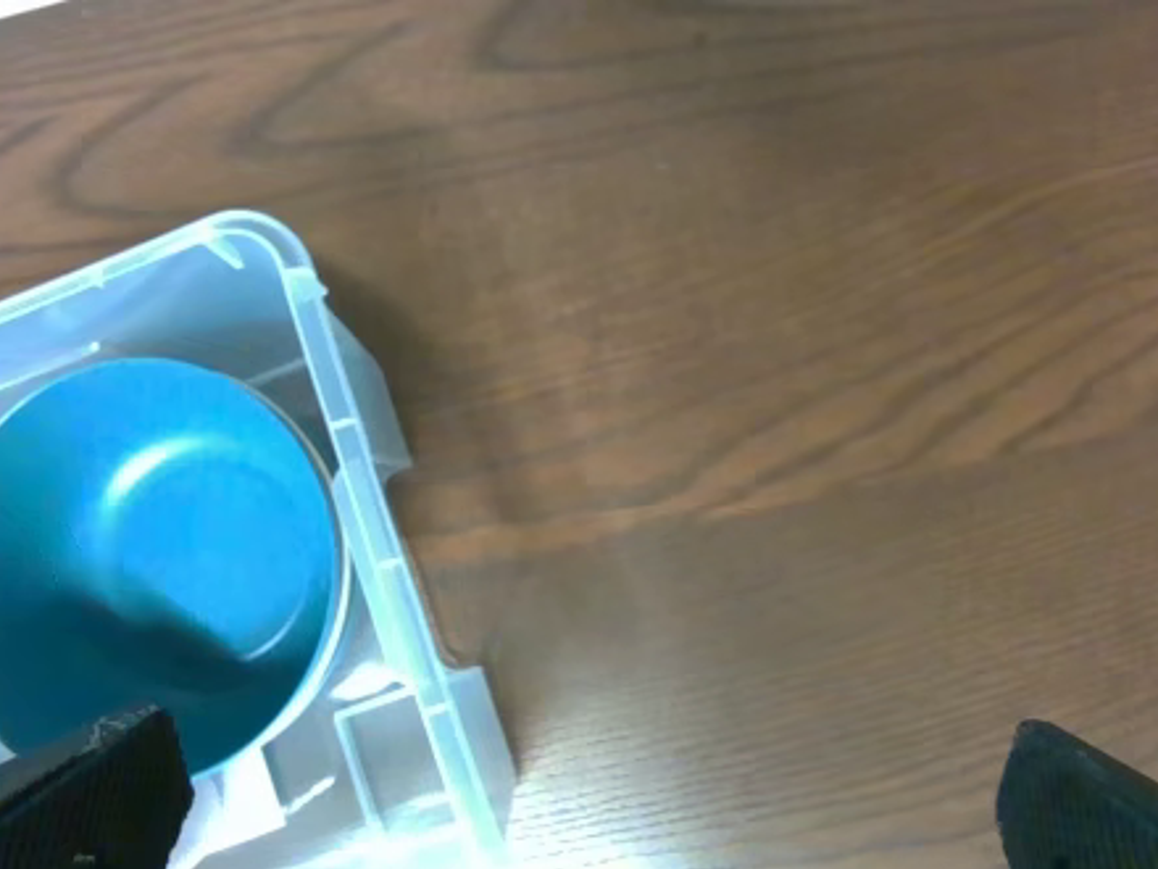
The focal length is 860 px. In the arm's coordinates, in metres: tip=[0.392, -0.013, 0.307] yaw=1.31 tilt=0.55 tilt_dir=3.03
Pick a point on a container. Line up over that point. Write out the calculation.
Container: at (380, 807)
Going straight down, the gripper lands at: (645, 618)
Offset right in the picture: about -0.128 m
Offset up in the picture: about -0.091 m
Picture right, in the arm's axes = (cos(yaw), sin(yaw)) = (cos(1.31), sin(1.31)) = (0.258, 0.966)
Picture up, in the arm's axes = (-sin(yaw), cos(yaw)) = (-0.966, 0.258)
Move = offset right * picture right + offset up * picture up = -0.128 * (0.258, 0.966) + (-0.091) * (-0.966, 0.258) = (0.055, -0.147) m
Goal = tip + move = (0.392, -0.013) + (0.055, -0.147) = (0.447, -0.160) m
Length of the move = sqrt(0.055^2 + (-0.147)^2) = 0.157 m
Lined up before the move (within 0.02 m)? 0.157 >= 0.02, so no
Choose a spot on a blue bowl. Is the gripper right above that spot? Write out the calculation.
Blue bowl: at (140, 564)
Going straight down, the gripper lands at: (645, 618)
Offset right in the picture: about -0.233 m
Offset up in the picture: about 0.025 m
Picture right, in the arm's axes = (cos(yaw), sin(yaw)) = (cos(1.31), sin(1.31)) = (0.258, 0.966)
Picture up, in the arm's axes = (-sin(yaw), cos(yaw)) = (-0.966, 0.258)
Move = offset right * picture right + offset up * picture up = -0.233 * (0.258, 0.966) + 0.025 * (-0.966, 0.258) = (-0.084, -0.219) m
Goal = tip + move = (0.392, -0.013) + (-0.084, -0.219) = (0.308, -0.232) m
Length of the move = sqrt((-0.084)^2 + (-0.219)^2) = 0.235 m
Lined up (within 0.02 m)? 0.235 >= 0.02, so no
